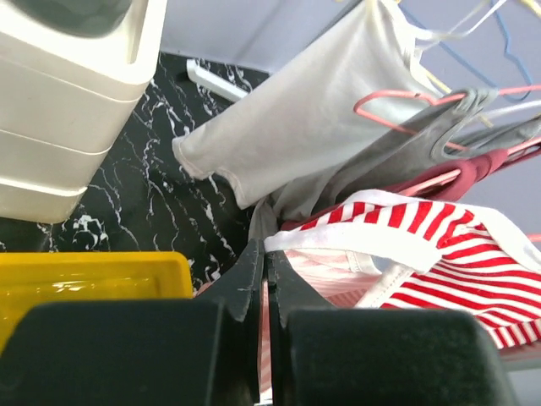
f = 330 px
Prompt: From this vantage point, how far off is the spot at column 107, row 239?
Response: I'd estimate 42.6 cm.

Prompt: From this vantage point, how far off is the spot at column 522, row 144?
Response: I'd estimate 40.1 cm.

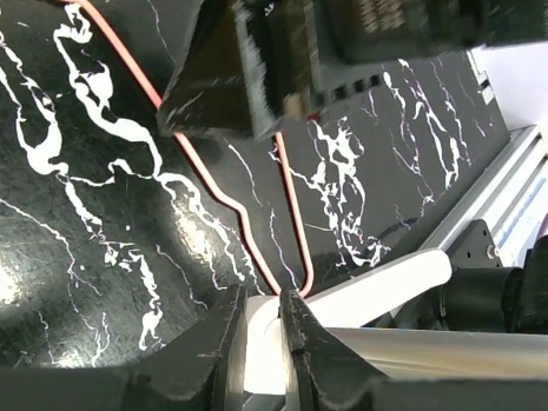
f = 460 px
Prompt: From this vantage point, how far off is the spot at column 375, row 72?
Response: I'd estimate 22.6 cm.

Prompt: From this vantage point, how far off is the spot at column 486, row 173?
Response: I'd estimate 49.9 cm.

